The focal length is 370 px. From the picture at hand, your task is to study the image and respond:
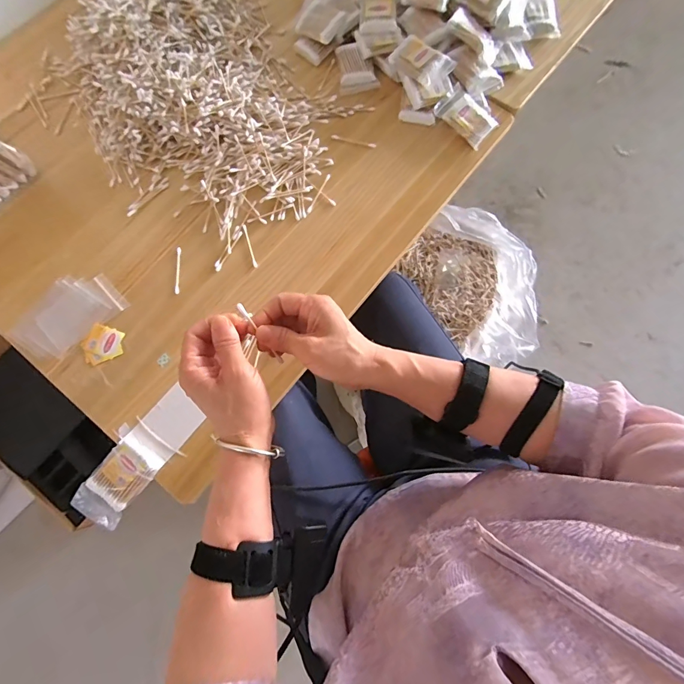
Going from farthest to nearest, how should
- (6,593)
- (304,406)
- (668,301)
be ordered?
(6,593)
(668,301)
(304,406)

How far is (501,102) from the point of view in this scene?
629 millimetres

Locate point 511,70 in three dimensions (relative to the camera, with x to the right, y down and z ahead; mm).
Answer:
(294, -470, 640)

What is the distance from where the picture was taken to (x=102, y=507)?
1.618 ft

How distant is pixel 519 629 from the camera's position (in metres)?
0.181

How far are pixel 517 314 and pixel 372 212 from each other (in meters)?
0.529

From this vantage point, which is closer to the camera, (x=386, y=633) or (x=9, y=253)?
(x=386, y=633)

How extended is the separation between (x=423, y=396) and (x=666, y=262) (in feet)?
3.893

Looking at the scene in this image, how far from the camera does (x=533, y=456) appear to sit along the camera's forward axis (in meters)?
0.330

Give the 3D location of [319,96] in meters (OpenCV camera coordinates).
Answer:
(-0.039, -0.427, 0.642)

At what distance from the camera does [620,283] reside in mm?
1083

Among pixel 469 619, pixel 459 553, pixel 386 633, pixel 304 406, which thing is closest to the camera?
pixel 469 619

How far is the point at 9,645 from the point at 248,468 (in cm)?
169.7

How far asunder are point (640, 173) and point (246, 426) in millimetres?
1437

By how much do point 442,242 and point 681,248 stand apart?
2.316ft

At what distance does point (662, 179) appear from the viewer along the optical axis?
112.6 cm

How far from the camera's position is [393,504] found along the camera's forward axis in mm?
389

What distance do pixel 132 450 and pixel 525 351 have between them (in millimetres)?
820

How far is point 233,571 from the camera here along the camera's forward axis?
275 millimetres

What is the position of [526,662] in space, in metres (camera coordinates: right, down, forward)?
(0.080, 0.140, 0.161)

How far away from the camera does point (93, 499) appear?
19.37 inches

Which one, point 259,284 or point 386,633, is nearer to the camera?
point 386,633

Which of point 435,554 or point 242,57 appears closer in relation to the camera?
point 435,554
